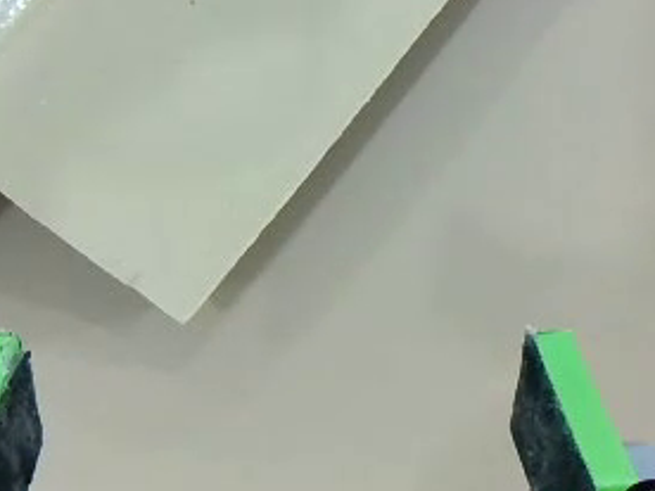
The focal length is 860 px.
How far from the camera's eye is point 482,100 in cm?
39.1

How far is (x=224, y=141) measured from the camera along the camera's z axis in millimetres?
335

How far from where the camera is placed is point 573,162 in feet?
1.282

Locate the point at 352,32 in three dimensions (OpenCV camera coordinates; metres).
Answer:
(0.010, -0.087, 0.345)

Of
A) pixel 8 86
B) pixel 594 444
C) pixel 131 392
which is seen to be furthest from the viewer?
pixel 131 392

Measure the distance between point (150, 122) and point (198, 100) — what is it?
0.067 ft

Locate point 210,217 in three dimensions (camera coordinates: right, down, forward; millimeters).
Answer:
(-47, -11, 342)

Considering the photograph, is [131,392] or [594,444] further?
[131,392]

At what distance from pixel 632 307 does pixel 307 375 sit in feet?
0.504

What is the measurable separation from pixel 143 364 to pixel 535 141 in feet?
0.676

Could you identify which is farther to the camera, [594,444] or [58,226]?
[58,226]

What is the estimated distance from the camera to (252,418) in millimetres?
380

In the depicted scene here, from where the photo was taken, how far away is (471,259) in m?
0.387

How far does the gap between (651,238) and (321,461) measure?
184mm

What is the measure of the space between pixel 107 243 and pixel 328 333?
0.109m

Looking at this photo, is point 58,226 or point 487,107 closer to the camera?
point 58,226

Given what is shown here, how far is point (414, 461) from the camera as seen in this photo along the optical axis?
1.249 feet

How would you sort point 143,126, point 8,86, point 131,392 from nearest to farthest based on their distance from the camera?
1. point 8,86
2. point 143,126
3. point 131,392

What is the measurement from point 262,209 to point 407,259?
0.246 ft

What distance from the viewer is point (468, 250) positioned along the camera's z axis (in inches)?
15.24

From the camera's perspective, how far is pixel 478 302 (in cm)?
38.6

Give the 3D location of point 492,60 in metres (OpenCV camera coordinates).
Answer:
(0.078, -0.086, 0.393)

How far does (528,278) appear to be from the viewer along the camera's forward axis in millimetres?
387
